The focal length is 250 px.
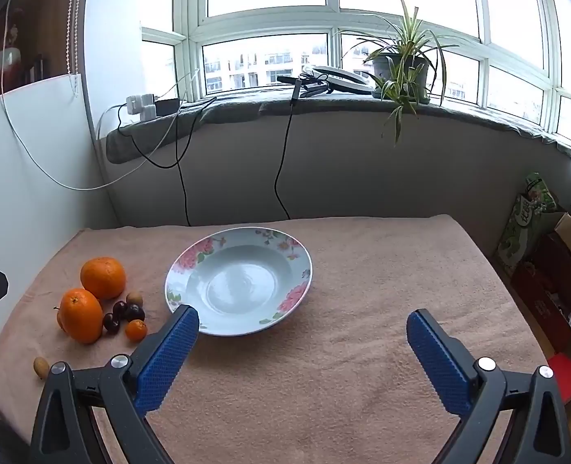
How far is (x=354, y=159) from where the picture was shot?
0.51 metres

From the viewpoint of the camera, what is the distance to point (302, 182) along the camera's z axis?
0.54 meters

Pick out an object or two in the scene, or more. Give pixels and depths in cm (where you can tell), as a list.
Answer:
- ring light (340, 78)
- potted plant (402, 69): 32.6 cm
- empty flowered plate (237, 282): 31.1 cm

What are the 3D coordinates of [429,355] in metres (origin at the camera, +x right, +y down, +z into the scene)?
(0.054, 0.047, 0.076)

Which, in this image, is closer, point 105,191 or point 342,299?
point 342,299

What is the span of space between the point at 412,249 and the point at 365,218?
10.6 centimetres

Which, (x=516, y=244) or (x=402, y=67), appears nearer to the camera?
(x=402, y=67)

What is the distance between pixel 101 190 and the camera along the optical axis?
557mm

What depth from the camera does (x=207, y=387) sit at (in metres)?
0.19

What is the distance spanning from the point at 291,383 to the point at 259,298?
112 millimetres

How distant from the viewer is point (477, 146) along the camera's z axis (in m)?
0.46

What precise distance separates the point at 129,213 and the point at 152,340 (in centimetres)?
66.6

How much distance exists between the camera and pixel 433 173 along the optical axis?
1.666 feet

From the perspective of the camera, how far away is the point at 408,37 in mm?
414

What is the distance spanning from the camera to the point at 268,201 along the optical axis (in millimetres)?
561

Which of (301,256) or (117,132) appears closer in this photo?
(301,256)

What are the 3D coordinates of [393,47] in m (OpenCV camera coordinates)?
(0.222, -0.397, 0.394)

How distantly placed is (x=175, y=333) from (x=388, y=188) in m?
0.55
